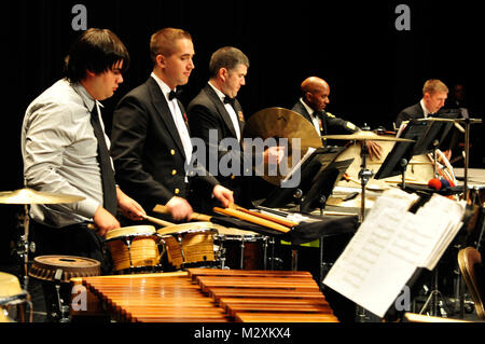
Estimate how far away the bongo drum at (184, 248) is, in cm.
582.4
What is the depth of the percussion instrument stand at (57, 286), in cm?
503.1
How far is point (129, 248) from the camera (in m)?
5.496
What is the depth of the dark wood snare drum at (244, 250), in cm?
719.1
